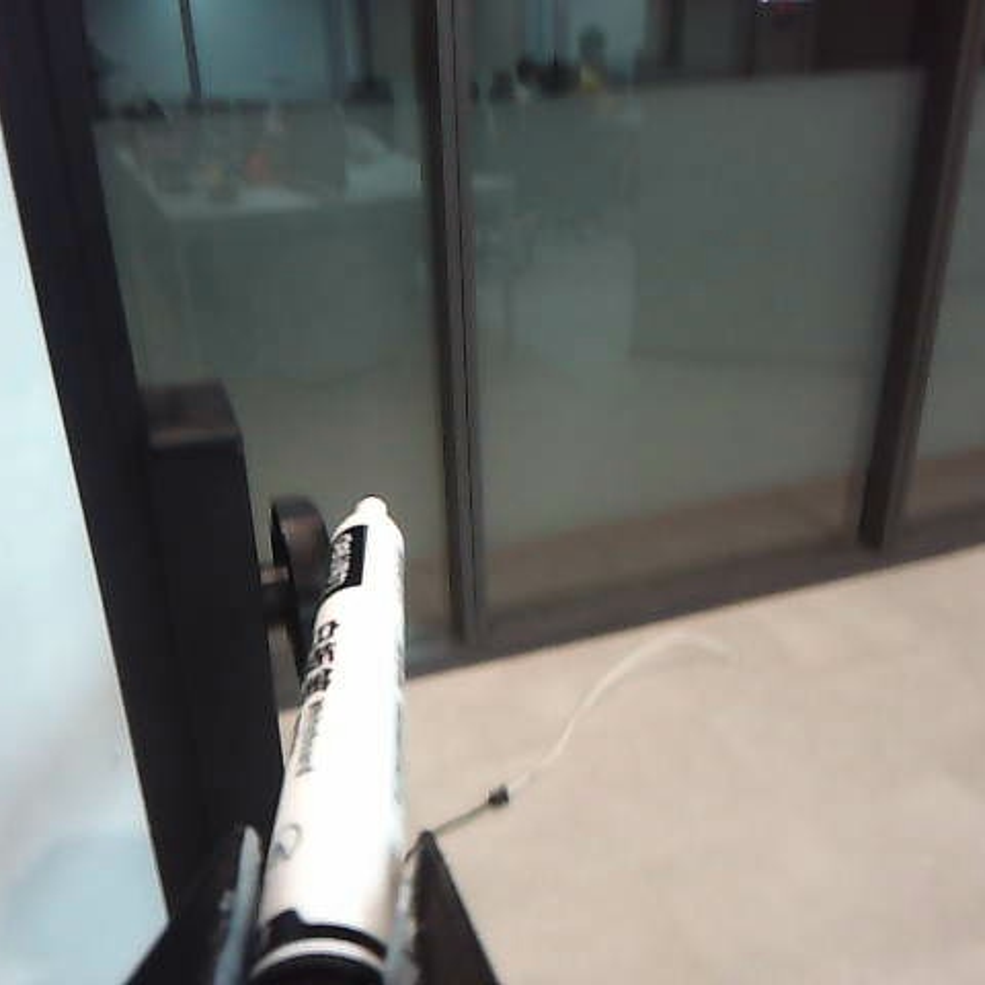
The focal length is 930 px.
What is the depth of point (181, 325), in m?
1.511
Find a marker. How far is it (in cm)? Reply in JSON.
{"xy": [339, 830], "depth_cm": 10.3}
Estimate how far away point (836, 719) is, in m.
1.836
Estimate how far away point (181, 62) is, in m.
1.348
